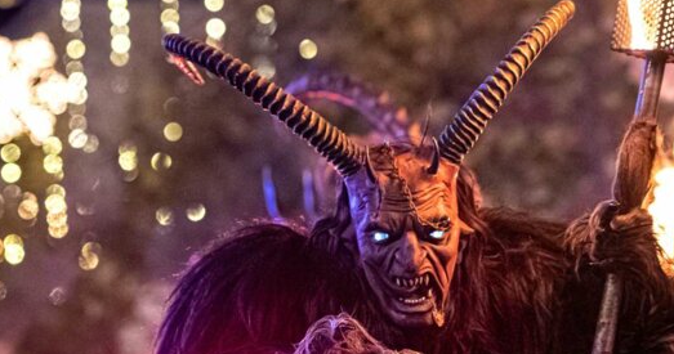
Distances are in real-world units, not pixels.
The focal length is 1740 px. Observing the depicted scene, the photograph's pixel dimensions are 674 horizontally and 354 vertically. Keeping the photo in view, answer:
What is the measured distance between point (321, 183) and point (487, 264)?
134 inches

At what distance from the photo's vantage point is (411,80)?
18.4m

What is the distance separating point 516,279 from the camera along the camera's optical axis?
5865 millimetres

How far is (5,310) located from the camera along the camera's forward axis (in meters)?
31.0

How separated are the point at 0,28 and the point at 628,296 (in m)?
33.7

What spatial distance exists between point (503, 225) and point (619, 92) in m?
11.7

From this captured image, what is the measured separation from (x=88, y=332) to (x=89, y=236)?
2.75 meters

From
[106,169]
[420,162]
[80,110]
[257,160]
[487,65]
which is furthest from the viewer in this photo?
[80,110]

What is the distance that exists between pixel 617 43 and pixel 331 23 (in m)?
13.7

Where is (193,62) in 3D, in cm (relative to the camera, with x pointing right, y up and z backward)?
(-49, 39, -592)

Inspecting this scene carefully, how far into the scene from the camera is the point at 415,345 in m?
5.69

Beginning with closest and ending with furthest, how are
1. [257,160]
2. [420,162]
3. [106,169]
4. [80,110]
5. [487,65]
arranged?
[420,162]
[487,65]
[257,160]
[106,169]
[80,110]

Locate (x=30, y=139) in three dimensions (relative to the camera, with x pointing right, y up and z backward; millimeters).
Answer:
(-5169, 630, -29215)

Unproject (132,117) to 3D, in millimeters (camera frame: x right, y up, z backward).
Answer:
(-3018, 873, -25581)

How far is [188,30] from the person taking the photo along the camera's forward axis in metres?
33.0

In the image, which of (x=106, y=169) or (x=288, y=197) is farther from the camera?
(x=106, y=169)

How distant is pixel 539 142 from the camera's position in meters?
17.6

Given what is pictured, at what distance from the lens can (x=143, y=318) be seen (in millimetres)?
25881

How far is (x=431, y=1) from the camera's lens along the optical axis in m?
18.3

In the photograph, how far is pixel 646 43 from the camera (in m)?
5.82

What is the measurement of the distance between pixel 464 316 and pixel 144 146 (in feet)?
62.0

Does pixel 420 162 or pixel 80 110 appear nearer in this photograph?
pixel 420 162

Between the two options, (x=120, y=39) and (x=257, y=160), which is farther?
(x=120, y=39)
